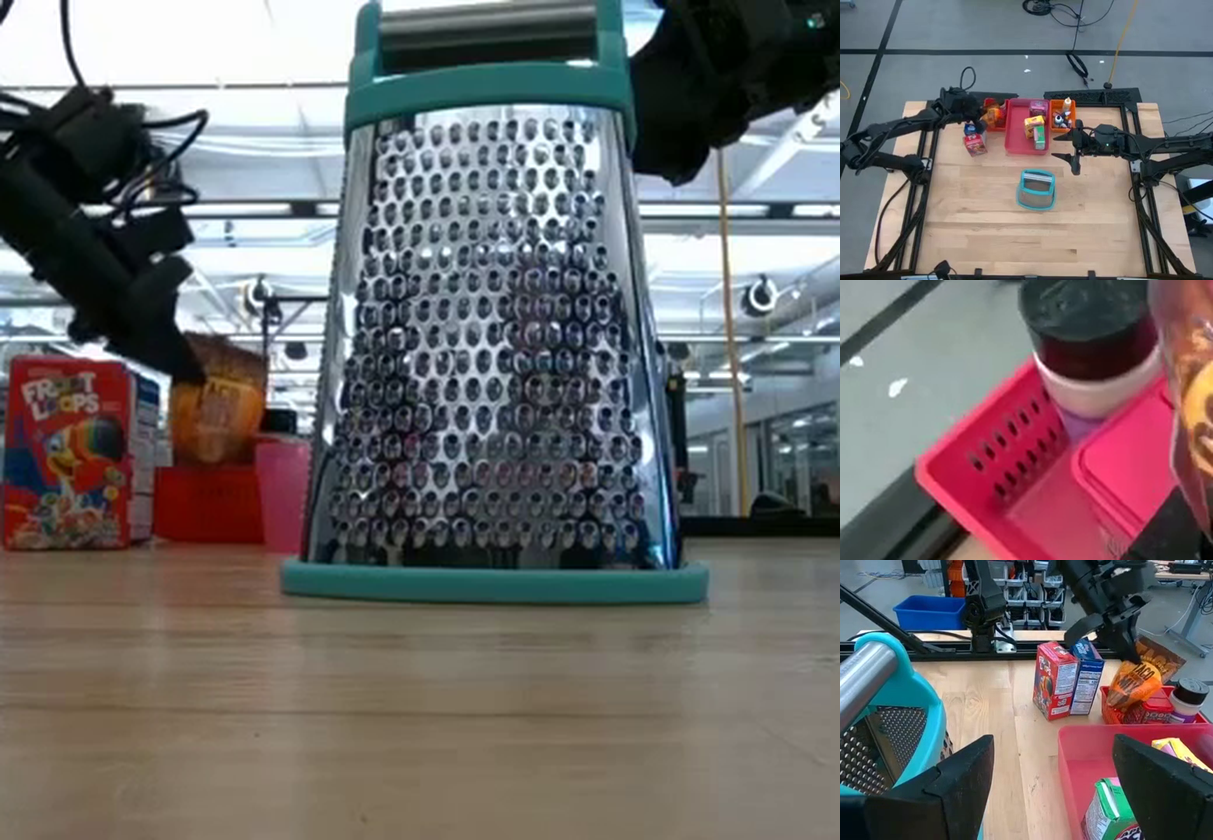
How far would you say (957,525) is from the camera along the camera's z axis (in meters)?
0.249

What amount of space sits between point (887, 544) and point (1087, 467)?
0.398ft

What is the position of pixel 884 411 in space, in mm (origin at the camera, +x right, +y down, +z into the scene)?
(-347, -21, 1429)

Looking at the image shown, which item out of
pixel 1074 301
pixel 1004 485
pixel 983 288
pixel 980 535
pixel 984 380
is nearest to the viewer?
pixel 1074 301

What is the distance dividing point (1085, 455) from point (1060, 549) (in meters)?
0.085

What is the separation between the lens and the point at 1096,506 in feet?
0.525

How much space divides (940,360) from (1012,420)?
126.7cm

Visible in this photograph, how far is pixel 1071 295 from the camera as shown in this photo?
0.162 m

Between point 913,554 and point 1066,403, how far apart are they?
106 millimetres

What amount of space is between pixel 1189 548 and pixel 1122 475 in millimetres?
84

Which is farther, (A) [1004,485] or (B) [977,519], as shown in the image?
(A) [1004,485]

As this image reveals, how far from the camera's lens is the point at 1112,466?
0.522 feet

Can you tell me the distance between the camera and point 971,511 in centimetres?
21.2

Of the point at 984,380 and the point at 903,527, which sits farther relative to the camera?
the point at 984,380

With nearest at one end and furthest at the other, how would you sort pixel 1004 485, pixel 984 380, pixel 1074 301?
pixel 1074 301 < pixel 1004 485 < pixel 984 380

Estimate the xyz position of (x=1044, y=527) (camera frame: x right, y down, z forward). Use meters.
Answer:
(0.009, 0.049, 0.243)

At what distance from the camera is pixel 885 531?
25.3 cm

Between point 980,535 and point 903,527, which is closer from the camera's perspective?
point 980,535

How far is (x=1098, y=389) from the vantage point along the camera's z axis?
0.171m

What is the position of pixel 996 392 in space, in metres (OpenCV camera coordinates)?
(-0.011, -0.011, 0.223)

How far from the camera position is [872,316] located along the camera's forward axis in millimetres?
1629

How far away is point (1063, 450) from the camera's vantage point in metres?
0.259
